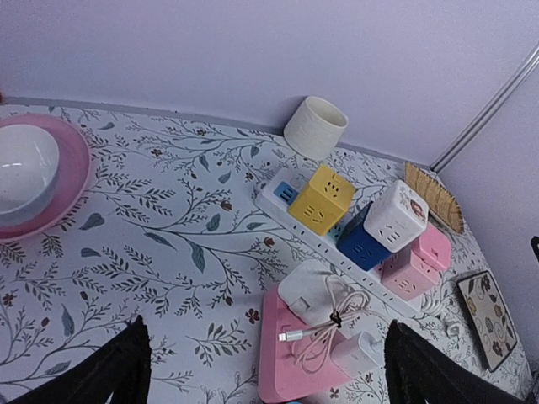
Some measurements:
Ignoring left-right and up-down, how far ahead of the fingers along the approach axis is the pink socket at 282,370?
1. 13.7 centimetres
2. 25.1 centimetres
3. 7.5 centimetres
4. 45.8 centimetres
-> 3.
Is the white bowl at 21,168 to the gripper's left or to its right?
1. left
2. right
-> 1.
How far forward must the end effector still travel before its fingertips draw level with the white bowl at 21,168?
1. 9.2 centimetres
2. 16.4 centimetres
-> 2.
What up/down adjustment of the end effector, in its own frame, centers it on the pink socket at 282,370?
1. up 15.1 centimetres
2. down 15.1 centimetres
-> 2.
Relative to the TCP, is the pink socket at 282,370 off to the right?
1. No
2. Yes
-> 2.
